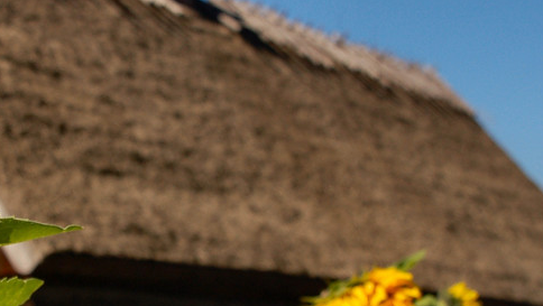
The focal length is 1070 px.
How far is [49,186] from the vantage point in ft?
26.8

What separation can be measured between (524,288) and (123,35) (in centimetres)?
605

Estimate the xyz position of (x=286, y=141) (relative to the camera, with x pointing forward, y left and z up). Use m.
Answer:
(12.23, -0.16, 0.13)

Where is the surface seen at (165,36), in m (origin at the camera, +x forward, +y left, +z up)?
(12.41, 1.23, 1.36)

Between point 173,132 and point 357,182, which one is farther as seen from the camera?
point 357,182

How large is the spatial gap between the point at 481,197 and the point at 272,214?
625 centimetres

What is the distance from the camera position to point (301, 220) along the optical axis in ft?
35.4

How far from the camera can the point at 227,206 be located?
993cm

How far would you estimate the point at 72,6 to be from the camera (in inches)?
443

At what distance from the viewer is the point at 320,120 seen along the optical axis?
536 inches

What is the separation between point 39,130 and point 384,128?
748 centimetres

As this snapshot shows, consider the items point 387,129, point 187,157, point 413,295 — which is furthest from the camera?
point 387,129

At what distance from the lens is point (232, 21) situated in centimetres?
1462

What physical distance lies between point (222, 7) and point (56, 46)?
18.7 ft

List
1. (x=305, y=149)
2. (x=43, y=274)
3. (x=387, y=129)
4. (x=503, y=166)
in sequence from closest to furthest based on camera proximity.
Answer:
1. (x=43, y=274)
2. (x=305, y=149)
3. (x=387, y=129)
4. (x=503, y=166)

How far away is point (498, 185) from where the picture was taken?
17091mm

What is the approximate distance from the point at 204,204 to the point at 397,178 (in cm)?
486

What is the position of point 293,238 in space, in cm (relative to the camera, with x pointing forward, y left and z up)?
(1029, -20, -81)

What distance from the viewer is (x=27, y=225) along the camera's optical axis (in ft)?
3.60

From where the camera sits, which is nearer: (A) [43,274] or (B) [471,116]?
(A) [43,274]

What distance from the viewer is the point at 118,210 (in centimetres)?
857

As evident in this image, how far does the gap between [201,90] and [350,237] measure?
7.38 ft

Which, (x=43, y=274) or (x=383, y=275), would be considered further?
(x=43, y=274)
